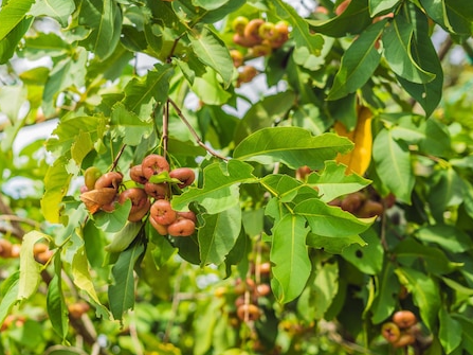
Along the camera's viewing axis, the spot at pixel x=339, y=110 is 130 centimeters out.
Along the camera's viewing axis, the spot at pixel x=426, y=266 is 130 centimeters out.
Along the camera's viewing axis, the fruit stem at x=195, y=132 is 101 centimeters out.
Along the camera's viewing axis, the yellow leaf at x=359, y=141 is 129 centimeters out.
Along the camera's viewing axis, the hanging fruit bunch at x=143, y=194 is 100 centimeters out.
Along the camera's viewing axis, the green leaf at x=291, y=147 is 98 centimeters out.
